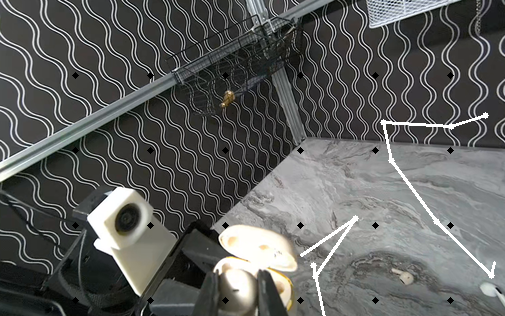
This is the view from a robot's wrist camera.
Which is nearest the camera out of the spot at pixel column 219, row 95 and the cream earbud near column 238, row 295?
The cream earbud near column 238, row 295
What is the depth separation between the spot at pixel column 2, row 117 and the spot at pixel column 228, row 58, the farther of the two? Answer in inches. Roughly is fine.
Approx. 12 inches
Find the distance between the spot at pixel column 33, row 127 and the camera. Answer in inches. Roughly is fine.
Approx. 17 inches
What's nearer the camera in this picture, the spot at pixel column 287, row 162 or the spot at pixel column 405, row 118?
The spot at pixel column 405, row 118
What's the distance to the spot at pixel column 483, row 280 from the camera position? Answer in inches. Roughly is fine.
Approx. 13 inches
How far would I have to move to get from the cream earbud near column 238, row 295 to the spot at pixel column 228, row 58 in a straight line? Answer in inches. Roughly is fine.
Approx. 28 inches
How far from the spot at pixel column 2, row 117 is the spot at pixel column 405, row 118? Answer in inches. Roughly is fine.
Approx. 36 inches
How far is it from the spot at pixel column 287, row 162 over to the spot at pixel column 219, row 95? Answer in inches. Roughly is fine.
Approx. 12 inches
